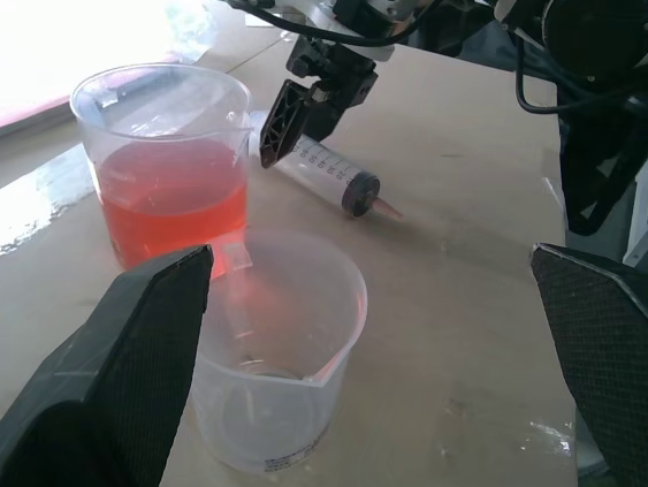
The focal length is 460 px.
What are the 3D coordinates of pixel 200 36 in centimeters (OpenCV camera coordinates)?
(-14.8, -25.1, 55.1)

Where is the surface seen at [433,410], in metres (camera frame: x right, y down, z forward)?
(0.058, 0.088, 0.240)

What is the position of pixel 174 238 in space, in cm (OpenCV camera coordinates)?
(-8.5, -0.3, 26.3)

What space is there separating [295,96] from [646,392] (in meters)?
0.300

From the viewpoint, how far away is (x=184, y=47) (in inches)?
20.75

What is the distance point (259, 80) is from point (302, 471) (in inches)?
16.55

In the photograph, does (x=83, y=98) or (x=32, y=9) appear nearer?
(x=83, y=98)

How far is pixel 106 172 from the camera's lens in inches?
9.40

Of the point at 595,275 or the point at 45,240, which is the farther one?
the point at 45,240

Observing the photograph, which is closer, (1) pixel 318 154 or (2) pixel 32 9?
(1) pixel 318 154

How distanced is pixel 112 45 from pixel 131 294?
508mm

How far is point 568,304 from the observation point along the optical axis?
0.271 feet

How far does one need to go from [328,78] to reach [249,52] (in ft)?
0.933

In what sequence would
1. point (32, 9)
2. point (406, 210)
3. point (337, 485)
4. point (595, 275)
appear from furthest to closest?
point (32, 9), point (406, 210), point (337, 485), point (595, 275)

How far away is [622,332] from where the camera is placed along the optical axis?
68 mm

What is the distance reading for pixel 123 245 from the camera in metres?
0.277

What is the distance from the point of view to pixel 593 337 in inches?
2.93

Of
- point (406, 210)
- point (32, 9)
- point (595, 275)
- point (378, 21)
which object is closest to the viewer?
point (595, 275)

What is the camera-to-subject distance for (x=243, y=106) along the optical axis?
0.836ft

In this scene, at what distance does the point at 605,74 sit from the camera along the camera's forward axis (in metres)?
0.258

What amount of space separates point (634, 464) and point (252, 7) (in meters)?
0.288

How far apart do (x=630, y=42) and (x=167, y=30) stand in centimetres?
47.0

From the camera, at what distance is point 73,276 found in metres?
0.282
